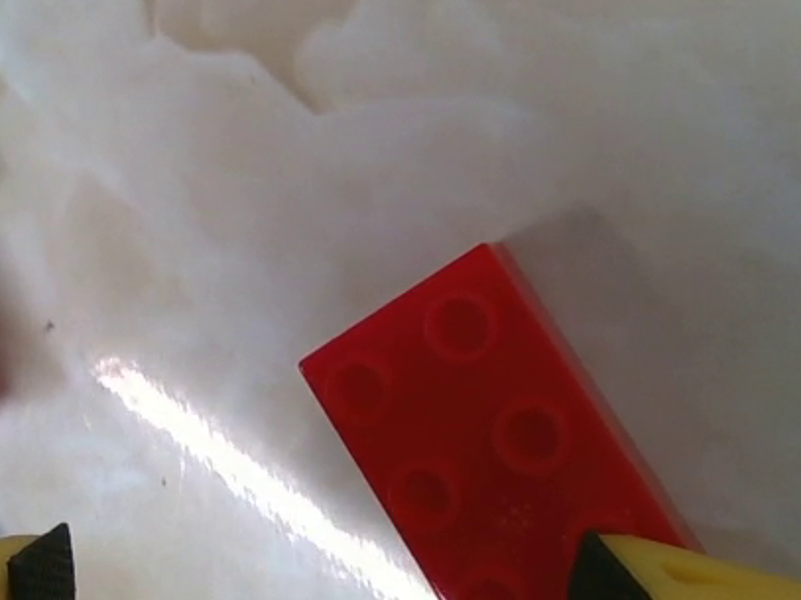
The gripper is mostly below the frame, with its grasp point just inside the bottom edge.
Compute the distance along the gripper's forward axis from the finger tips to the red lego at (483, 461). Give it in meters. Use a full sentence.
In the pointing direction, the distance still to close between the jaws and the red lego at (483, 461) is 0.013 meters.
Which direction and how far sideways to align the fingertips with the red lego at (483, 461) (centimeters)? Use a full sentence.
Measured left/right from the fingertips, the red lego at (483, 461) sits 2.2 centimeters right.
